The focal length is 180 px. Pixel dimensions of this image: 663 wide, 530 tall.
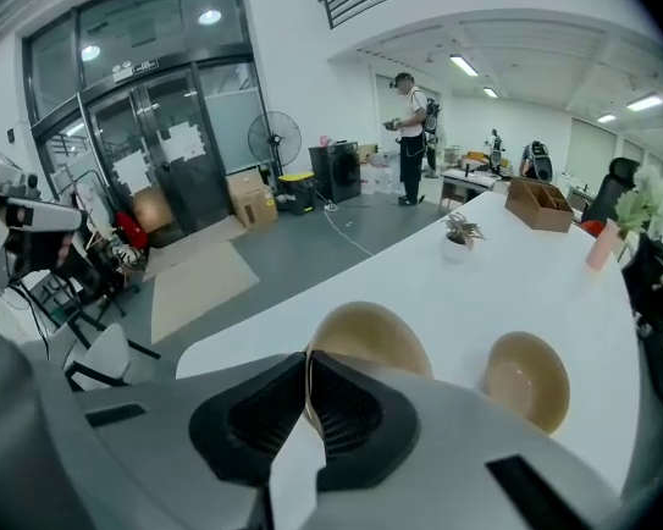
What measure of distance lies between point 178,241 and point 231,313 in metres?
2.109

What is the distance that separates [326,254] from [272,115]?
2184 mm

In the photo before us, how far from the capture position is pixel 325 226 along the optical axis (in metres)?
2.184

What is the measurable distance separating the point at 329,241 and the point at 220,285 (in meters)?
1.150

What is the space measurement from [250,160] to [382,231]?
2353 millimetres

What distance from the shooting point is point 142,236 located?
176.4cm

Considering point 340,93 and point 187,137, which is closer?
point 187,137

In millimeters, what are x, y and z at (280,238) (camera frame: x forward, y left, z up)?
(2043, 581, 301)

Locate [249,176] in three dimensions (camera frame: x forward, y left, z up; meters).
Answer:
(2.398, 1.177, 1.311)

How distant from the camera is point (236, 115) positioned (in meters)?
2.122

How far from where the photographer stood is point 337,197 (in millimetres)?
2711

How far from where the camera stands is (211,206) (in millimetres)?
2500

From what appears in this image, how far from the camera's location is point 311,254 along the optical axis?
1.755 metres

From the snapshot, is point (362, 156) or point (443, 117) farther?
point (443, 117)

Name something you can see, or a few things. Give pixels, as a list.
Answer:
- held bowl (371, 335)

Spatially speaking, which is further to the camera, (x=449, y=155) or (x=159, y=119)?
(x=449, y=155)

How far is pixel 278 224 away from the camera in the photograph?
2.346 metres

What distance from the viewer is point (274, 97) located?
6.802 feet
